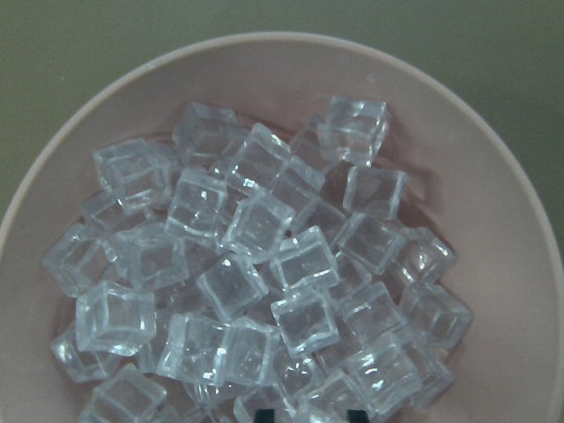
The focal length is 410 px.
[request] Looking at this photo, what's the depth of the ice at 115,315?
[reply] Roughly 16.2 cm.
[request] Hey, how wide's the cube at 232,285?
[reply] Roughly 2.3 cm.
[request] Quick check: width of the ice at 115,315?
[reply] Roughly 2.9 cm.
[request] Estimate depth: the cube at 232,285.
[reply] Roughly 17.3 cm.
